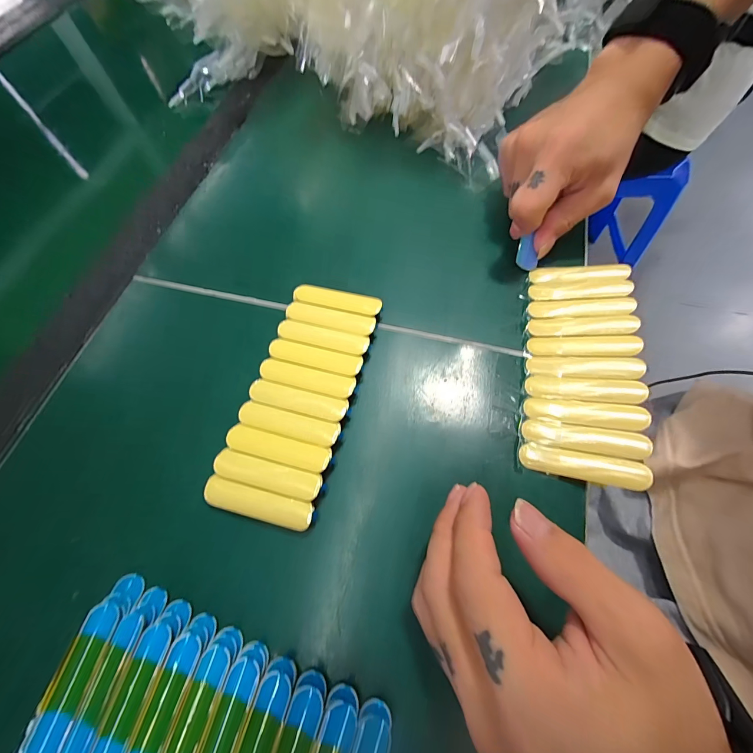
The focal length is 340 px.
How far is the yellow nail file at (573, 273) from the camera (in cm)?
24.1
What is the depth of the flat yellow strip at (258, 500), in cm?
18.5
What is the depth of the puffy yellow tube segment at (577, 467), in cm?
18.5
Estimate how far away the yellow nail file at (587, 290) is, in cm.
23.3
